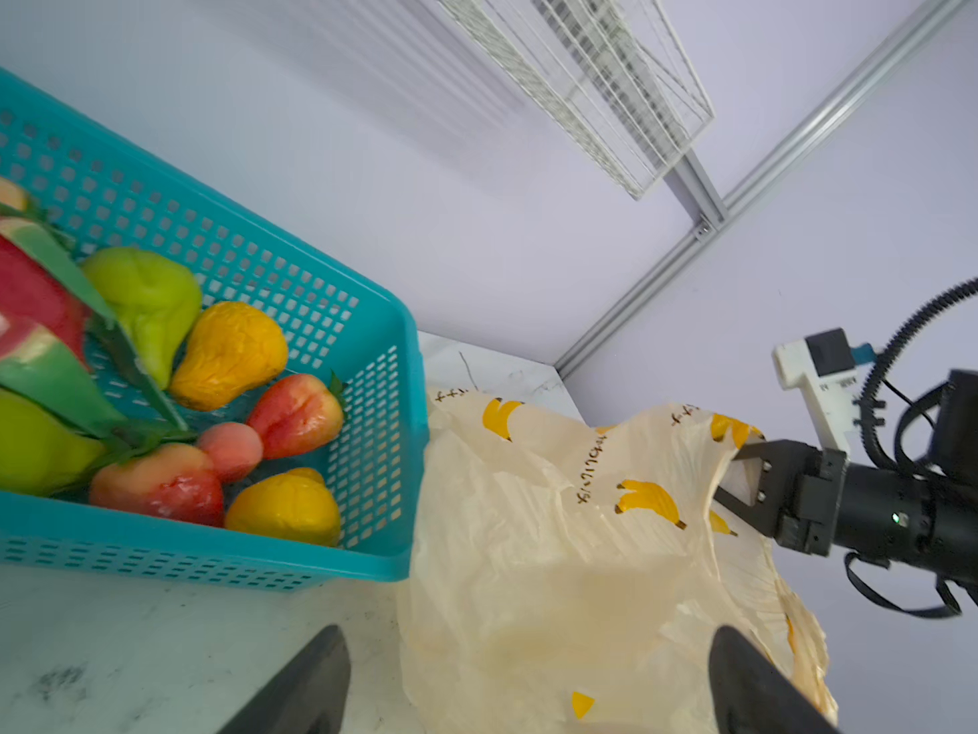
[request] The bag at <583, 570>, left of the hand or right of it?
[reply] right
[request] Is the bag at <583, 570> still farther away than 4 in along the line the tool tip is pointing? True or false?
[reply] true
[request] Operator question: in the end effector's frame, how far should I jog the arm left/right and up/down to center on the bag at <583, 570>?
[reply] right: 1.2 in and down: 4.2 in
